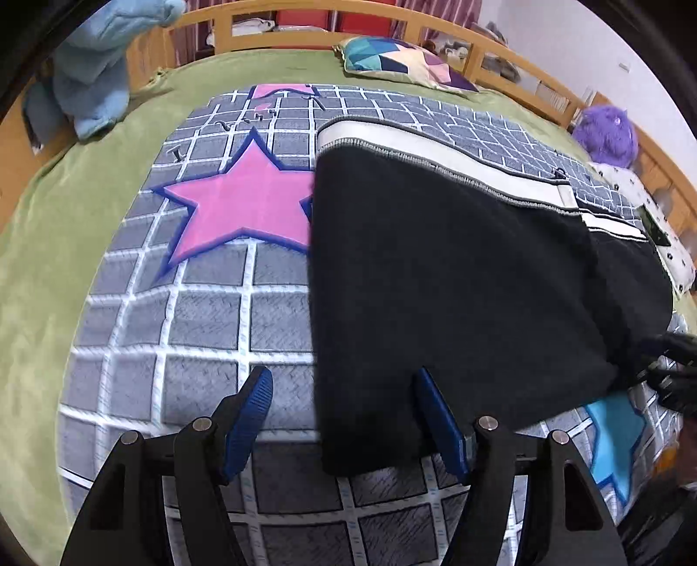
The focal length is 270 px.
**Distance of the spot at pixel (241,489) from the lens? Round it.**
Approximately 9 centimetres.

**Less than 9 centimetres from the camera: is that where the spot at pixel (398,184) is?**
No.

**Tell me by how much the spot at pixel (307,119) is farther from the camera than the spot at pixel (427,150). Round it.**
Approximately 7 centimetres.

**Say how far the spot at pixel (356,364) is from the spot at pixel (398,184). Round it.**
Approximately 12 centimetres.

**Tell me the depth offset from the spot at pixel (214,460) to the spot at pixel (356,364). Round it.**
Approximately 5 centimetres.

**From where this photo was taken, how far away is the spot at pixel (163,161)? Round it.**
Approximately 20 centimetres.

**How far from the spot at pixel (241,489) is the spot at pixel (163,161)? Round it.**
Approximately 28 centimetres.

